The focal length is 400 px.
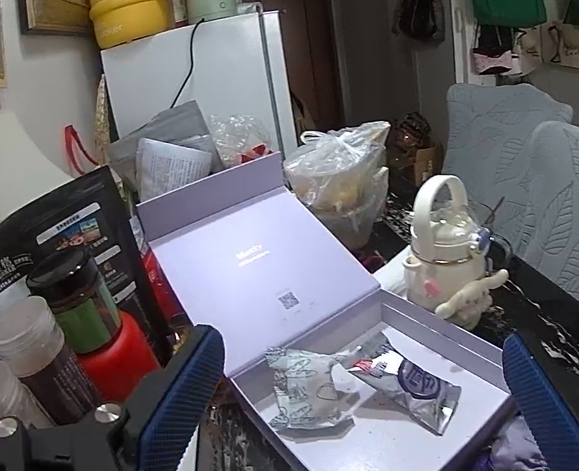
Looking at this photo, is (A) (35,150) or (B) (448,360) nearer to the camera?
(B) (448,360)

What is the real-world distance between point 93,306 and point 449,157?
101.6cm

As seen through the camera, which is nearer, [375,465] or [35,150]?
[375,465]

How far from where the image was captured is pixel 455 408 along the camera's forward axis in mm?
363

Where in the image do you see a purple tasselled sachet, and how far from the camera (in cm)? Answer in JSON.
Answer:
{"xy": [518, 454], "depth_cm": 26.9}

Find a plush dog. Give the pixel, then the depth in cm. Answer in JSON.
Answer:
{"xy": [463, 302], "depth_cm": 39.7}

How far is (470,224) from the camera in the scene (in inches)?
15.83

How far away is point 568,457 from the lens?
0.059 m

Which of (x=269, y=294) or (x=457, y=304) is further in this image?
(x=269, y=294)

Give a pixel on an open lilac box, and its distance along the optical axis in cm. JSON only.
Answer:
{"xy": [381, 470], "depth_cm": 32.4}

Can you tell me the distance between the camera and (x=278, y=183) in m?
0.598

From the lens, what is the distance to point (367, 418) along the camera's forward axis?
15.10 inches

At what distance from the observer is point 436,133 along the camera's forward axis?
2.408 m

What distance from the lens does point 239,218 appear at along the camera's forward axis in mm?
554

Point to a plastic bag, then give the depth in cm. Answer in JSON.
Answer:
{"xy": [342, 177], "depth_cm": 59.8}

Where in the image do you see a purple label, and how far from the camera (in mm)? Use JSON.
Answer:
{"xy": [417, 389], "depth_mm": 356}

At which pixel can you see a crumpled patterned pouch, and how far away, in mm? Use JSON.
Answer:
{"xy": [307, 395], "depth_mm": 377}

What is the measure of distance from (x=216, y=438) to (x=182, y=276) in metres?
0.200

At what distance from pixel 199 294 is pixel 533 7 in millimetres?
2062

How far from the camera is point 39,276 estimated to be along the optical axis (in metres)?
0.295

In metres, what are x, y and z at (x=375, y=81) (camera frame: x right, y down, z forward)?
(0.724, -1.355, 3.268)

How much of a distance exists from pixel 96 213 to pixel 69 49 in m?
0.743

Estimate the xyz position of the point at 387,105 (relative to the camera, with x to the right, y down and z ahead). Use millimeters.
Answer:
(802, -1090, 3148)
